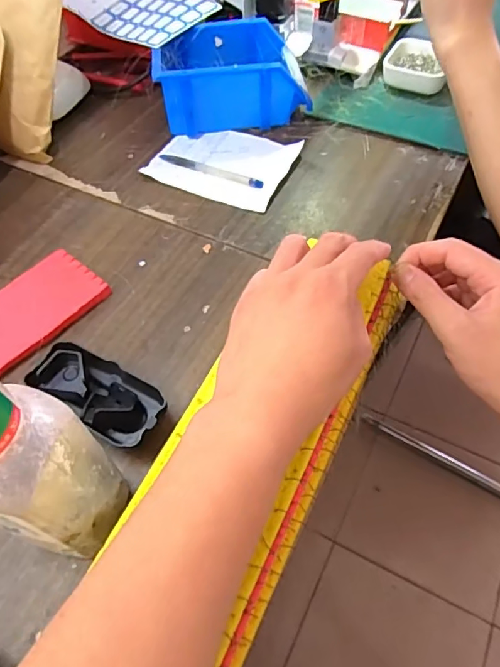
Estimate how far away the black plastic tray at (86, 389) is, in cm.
37.6
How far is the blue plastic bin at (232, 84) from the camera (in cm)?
58.5
